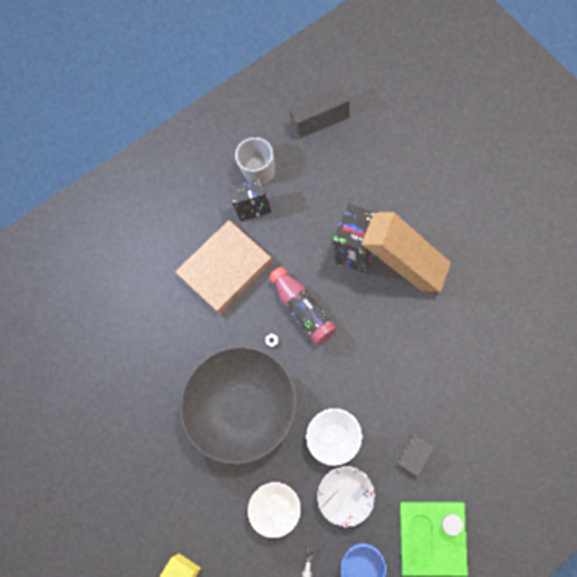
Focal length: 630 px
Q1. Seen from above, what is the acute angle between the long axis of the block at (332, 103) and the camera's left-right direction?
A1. 24 degrees

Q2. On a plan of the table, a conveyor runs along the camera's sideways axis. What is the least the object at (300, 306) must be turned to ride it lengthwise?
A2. 54 degrees

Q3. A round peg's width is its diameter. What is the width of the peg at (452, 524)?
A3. 1.2 inches

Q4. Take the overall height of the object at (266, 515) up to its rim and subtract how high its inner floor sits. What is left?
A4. 1.5 inches

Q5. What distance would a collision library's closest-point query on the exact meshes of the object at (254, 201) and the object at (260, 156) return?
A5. 0.9 inches

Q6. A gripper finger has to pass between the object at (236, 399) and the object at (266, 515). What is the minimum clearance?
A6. 1.8 inches

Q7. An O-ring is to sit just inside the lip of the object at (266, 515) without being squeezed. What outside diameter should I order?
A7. 3.1 inches

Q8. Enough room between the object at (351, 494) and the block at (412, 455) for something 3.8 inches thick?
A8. no

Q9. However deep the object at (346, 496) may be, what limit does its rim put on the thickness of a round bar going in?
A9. 3.5 inches

